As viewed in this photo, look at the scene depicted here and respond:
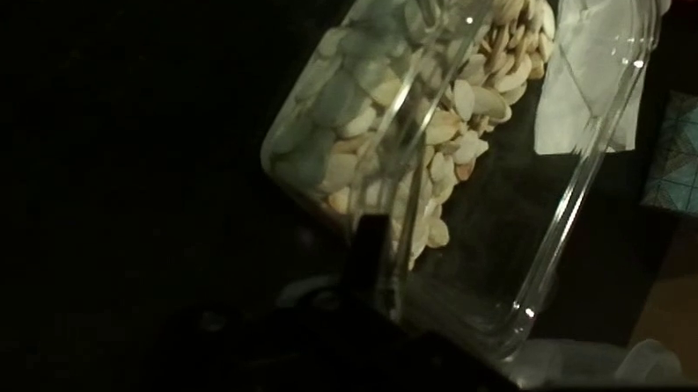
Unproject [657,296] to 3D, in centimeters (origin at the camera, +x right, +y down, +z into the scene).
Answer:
(32.8, 10.8, 65.5)

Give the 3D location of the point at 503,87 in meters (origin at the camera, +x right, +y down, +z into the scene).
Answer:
(0.065, -0.046, 0.267)

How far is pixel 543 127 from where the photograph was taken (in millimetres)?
357

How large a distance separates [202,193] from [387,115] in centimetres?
6.0

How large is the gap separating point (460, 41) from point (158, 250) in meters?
0.114

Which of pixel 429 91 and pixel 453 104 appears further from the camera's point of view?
pixel 453 104

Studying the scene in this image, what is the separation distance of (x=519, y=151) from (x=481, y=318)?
115 millimetres

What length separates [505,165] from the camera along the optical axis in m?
0.303

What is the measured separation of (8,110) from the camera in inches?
6.08

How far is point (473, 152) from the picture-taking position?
0.270m

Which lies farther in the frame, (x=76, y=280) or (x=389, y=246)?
(x=76, y=280)

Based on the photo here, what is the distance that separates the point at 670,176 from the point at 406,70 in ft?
1.373

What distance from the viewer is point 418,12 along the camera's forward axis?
0.208 metres

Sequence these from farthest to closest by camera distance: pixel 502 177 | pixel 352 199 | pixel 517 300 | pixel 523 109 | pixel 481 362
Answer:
1. pixel 523 109
2. pixel 502 177
3. pixel 517 300
4. pixel 352 199
5. pixel 481 362

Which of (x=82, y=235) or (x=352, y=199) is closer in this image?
(x=82, y=235)

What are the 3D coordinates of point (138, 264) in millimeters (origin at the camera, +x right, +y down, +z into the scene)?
(-57, 19, 190)

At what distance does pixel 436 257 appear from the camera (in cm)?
27.2

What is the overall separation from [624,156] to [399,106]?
1.138ft

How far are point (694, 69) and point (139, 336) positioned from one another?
1.871 feet

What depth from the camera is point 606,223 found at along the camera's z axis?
1.635ft

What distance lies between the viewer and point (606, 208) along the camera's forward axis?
0.485 meters

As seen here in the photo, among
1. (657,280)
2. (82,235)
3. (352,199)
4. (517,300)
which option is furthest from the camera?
(657,280)

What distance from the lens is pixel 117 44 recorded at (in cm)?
16.8
